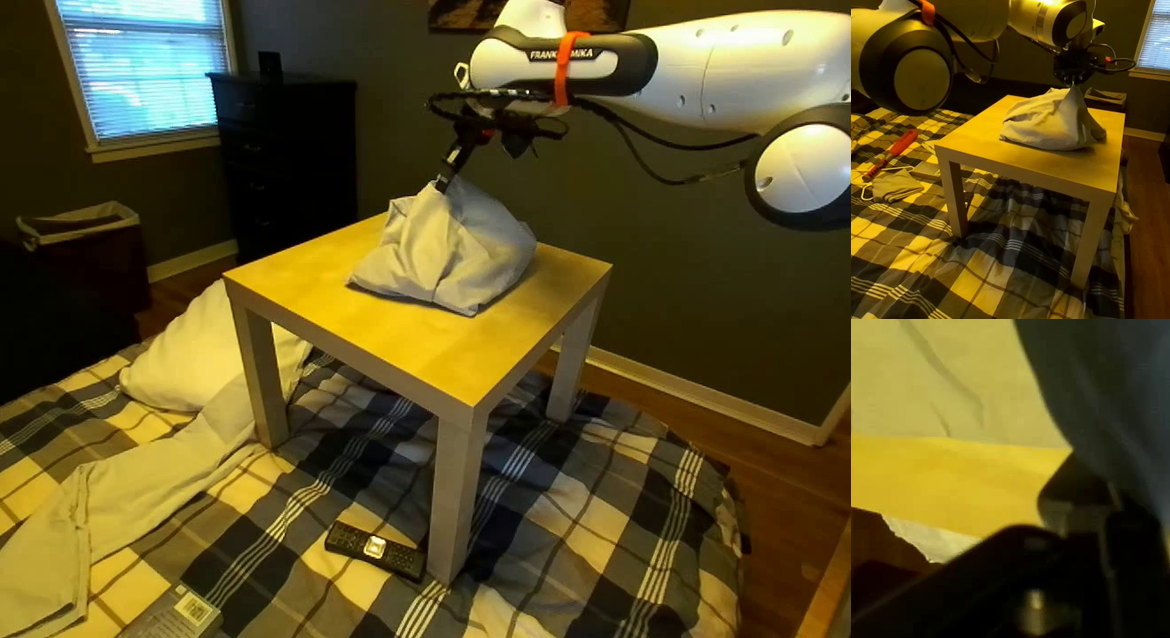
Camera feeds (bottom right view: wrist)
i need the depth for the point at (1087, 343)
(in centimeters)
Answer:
13.1 cm
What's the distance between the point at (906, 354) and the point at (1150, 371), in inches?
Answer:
7.7 in
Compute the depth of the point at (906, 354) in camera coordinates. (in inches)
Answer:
12.1 in
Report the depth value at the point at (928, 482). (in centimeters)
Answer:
38.4 cm
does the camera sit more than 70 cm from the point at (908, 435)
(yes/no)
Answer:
No
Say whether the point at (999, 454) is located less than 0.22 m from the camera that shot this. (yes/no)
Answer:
No
